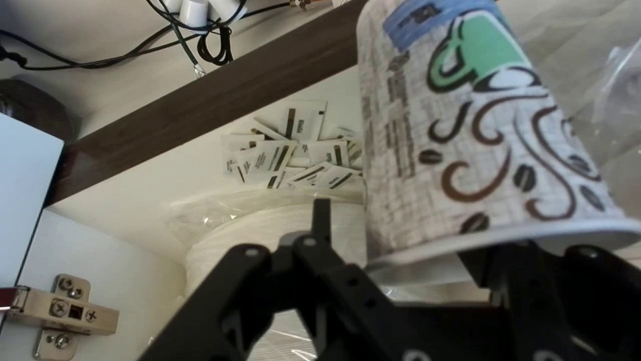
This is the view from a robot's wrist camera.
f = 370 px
Prompt: Determine whether pixel (562, 64) or pixel (163, 233) is closer to the camera. Reply in plain English.
Response: Of pixel (562, 64) and pixel (163, 233), the lower depth value goes to pixel (562, 64).

Prompt: Please tell me the depth of pixel (32, 48) as seen from the camera. (Unit: cm) Reply in plain English.
Response: Along the camera's viewing axis, pixel (32, 48) is 84.0 cm out.

Prompt: How far does pixel (530, 338) lie from the point of view of this shot? (Unit: cm) Reply in plain English.
Response: The depth of pixel (530, 338) is 7.4 cm.

Prompt: From pixel (562, 64), how far is pixel (288, 342)? (Unit: cm) Reply in plain English.
Response: The Euclidean distance from pixel (562, 64) to pixel (288, 342) measures 20.2 cm.

